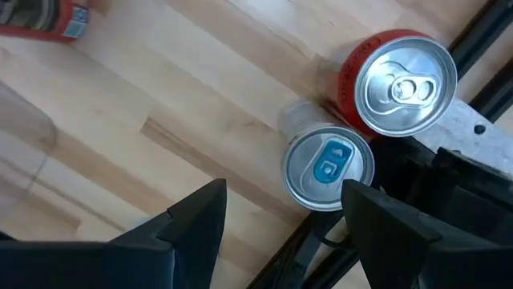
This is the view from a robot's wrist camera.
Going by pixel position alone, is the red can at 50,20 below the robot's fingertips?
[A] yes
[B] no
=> [B]
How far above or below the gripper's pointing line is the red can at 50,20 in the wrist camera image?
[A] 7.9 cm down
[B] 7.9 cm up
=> [B]
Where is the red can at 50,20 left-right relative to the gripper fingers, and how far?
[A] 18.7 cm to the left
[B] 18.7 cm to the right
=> [A]
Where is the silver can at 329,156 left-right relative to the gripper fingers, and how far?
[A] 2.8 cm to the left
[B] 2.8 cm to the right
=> [B]
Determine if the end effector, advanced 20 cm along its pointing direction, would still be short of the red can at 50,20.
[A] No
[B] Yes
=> [A]
